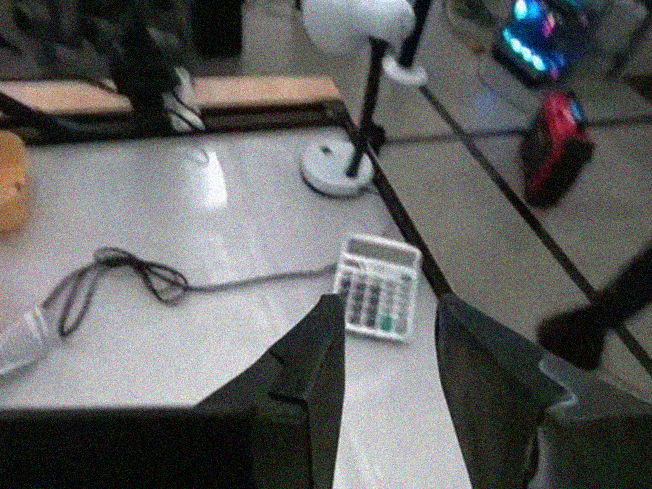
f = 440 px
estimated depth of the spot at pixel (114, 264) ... 24.6 in
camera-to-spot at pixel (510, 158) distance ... 84.3 in
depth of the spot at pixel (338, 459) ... 20.0 in
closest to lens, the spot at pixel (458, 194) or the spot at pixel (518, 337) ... the spot at pixel (518, 337)
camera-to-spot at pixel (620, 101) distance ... 102.9 in
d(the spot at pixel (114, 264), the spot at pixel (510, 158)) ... 78.4 in
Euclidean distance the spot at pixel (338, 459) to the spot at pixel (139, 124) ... 25.0 in
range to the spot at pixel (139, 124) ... 31.1 in
